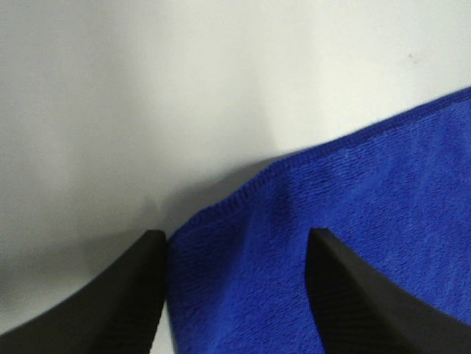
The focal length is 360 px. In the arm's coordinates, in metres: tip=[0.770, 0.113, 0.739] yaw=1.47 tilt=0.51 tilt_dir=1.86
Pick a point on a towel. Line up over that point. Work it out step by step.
Towel: at (388, 186)
Spot straight below the gripper: (217, 242)
Error right in the picture: about 0.093 m
Error up in the picture: about 0.011 m
Picture right, in the arm's axes = (cos(yaw), sin(yaw)) = (cos(1.47), sin(1.47)) = (0.101, 0.995)
Picture up, in the arm's axes = (-sin(yaw), cos(yaw)) = (-0.995, 0.101)
Move = error right * picture right + error up * picture up = 0.093 * (0.101, 0.995) + 0.011 * (-0.995, 0.101) = (-0.002, 0.094) m
Goal = tip + move = (0.770, 0.113) + (-0.002, 0.094) = (0.768, 0.207) m
Length of the move = sqrt((-0.002)^2 + 0.094^2) = 0.094 m
Lined up to begin with (within 0.02 m)? 0.094 >= 0.02, so no
